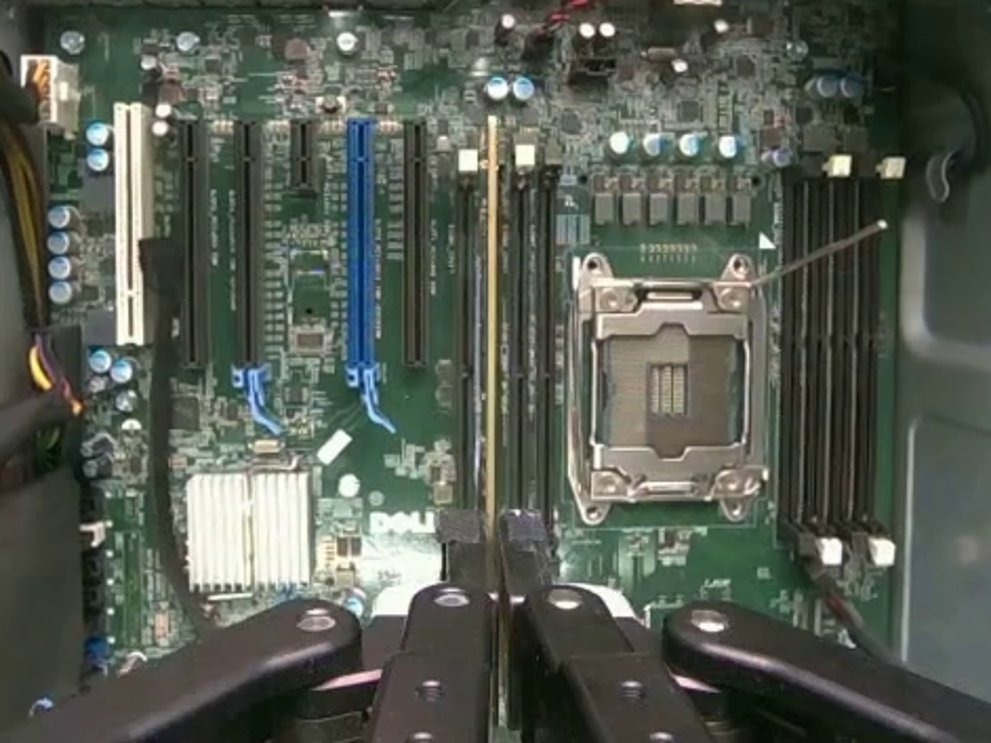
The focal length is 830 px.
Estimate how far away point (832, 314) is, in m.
0.319
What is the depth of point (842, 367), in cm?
31.6
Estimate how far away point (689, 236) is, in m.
0.316
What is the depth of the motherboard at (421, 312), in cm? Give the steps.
Actual size ≈ 30.9 cm
Edges: (80, 328), (892, 290)
Size in pixels = √((892 − 80)² + (328 − 290)²) = 813 px
Depth = focal length × actual size / size in pixels = 830 × 30.9 / 813 = 31.5 cm
